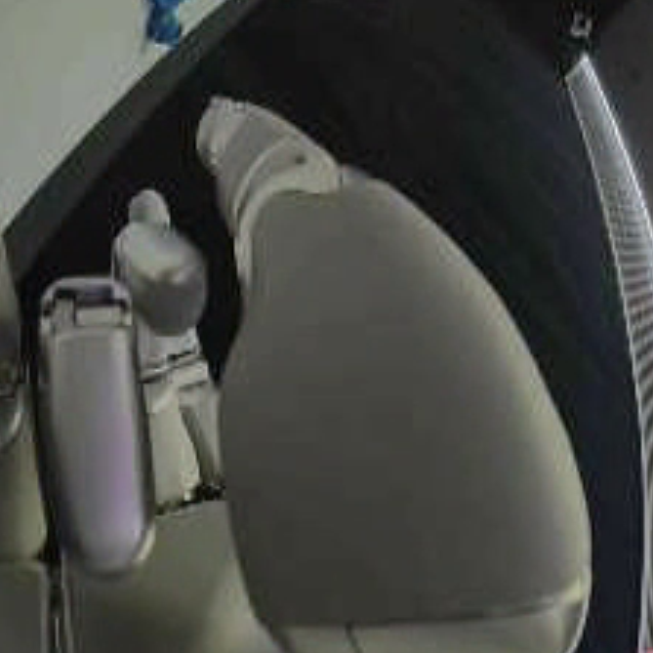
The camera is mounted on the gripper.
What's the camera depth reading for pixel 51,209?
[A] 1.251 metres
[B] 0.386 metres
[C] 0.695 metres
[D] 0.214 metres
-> D
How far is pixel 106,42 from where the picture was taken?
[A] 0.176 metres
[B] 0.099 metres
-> A
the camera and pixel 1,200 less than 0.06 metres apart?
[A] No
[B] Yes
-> A
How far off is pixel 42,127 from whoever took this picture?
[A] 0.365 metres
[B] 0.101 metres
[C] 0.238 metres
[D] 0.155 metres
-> D
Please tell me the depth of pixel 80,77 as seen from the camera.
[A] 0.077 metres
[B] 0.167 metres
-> B
